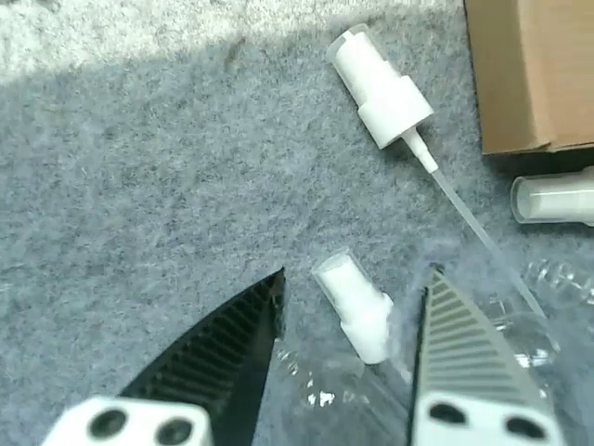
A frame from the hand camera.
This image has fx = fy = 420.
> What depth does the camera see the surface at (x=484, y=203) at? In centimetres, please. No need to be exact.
The range from the camera to the surface at (x=484, y=203) is 16 cm.
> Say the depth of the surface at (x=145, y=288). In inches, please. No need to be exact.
Relative to the camera, the surface at (x=145, y=288) sits at a depth of 7 in.
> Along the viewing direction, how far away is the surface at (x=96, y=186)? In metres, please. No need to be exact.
Measured from the camera, the surface at (x=96, y=186) is 0.17 m away.
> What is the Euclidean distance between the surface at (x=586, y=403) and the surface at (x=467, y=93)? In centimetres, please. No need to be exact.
The real-world distance between the surface at (x=586, y=403) and the surface at (x=467, y=93) is approximately 13 cm.
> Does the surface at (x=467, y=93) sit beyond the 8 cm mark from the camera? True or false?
true
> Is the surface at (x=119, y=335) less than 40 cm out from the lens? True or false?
true
